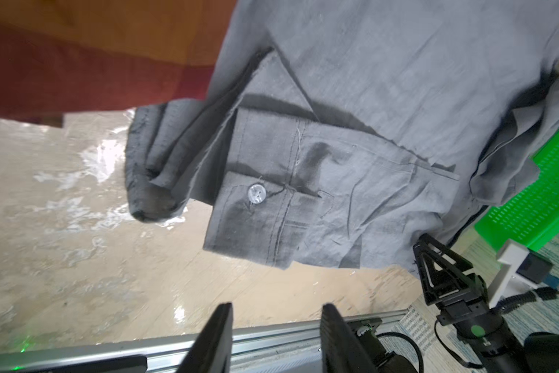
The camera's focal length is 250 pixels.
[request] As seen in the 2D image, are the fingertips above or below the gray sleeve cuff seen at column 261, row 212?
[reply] below
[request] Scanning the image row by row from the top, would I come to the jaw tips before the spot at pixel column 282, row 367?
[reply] yes
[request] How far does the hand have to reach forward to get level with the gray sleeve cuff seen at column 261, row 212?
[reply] 7.8 cm
